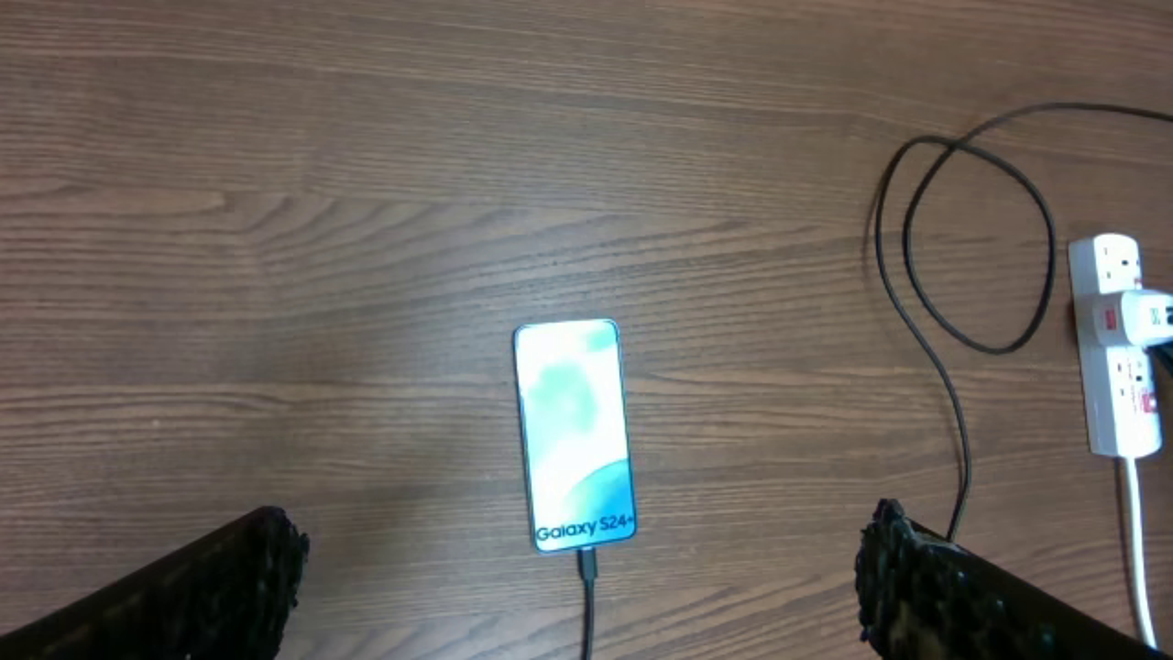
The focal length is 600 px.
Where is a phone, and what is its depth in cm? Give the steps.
Position in the image: (569, 354)
Endpoints: (564, 323), (586, 546)
Size in pixels = √((586 - 564)² + (546 - 323)²) = 224 px
True size ≈ 15.7 cm
Depth = focal length · true size / size in pixels = 600 · 15.7 / 224 = 42.1 cm
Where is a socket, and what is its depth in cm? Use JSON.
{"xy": [1102, 255], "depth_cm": 54.8}
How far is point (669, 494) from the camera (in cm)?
44.5
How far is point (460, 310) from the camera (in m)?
0.41
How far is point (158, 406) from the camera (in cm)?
36.2
